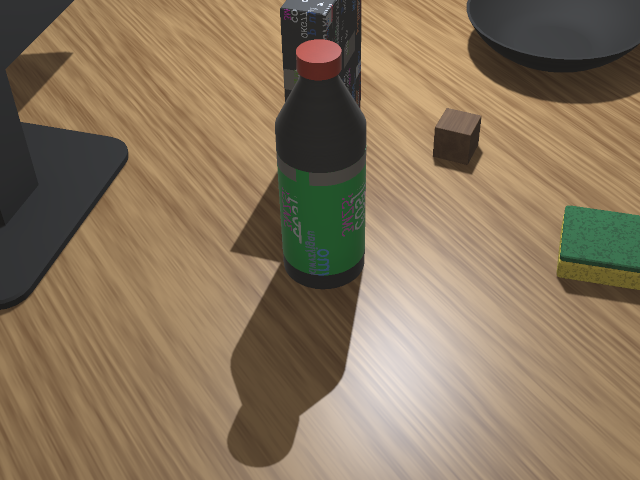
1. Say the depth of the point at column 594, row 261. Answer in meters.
0.699
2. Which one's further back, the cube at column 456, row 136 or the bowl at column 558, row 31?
bowl
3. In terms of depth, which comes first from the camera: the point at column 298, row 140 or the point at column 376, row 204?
point at column 298, row 140
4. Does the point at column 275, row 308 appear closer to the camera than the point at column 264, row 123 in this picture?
yep
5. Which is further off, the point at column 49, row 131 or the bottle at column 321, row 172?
point at column 49, row 131
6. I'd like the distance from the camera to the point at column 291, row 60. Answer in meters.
0.739
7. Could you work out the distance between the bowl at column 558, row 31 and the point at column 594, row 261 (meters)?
0.376
